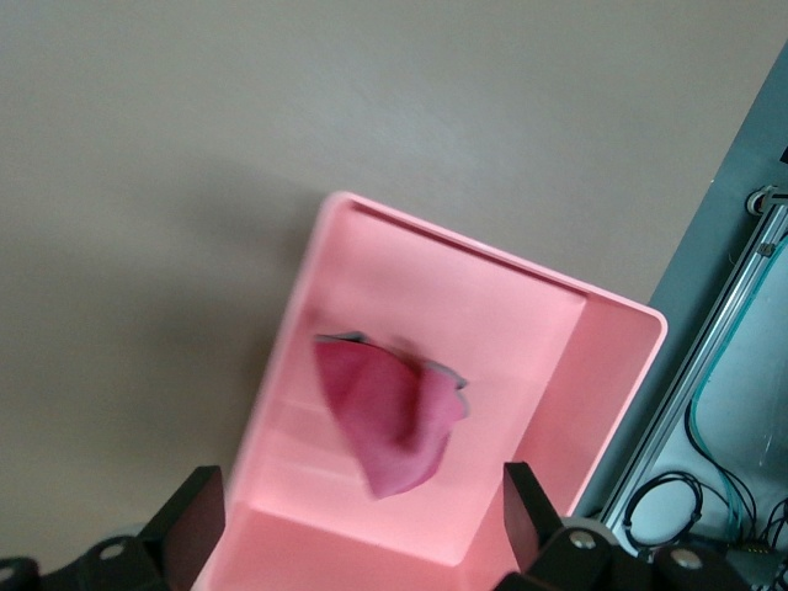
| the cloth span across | 4 inches |
